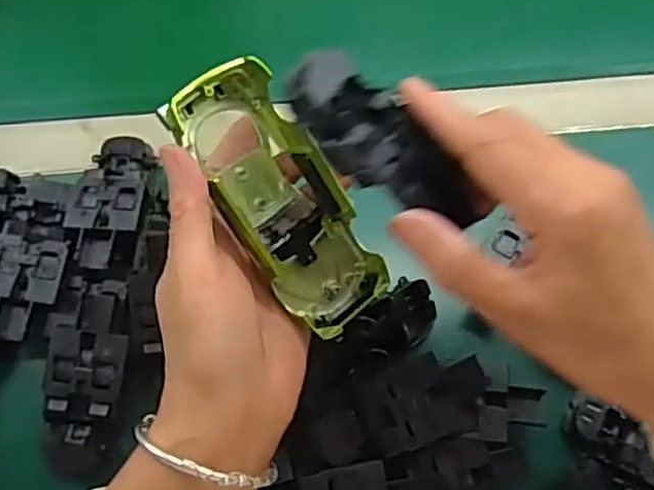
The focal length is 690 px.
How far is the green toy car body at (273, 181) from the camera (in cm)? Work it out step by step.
Edge pixels: (202, 75), (356, 318)
True span ≈ 13.8 cm
Span in the image = √((356 − 202)² + (318 − 75)²) = 288 px
Depth = focal length × true span ÷ span in the image = 690 × 13.8 ÷ 288 = 33.1 cm
